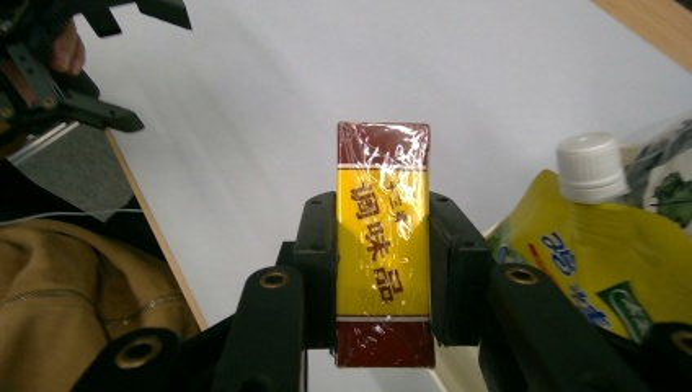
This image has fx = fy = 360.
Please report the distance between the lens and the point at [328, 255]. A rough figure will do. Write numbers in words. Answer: seven centimetres
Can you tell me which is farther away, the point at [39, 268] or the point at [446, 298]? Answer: the point at [39, 268]
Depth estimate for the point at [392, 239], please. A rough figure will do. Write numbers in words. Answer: nine centimetres
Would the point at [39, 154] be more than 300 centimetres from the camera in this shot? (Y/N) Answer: N
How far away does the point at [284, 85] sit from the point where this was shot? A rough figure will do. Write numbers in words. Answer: forty centimetres
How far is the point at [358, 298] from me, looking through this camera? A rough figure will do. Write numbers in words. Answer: nine centimetres
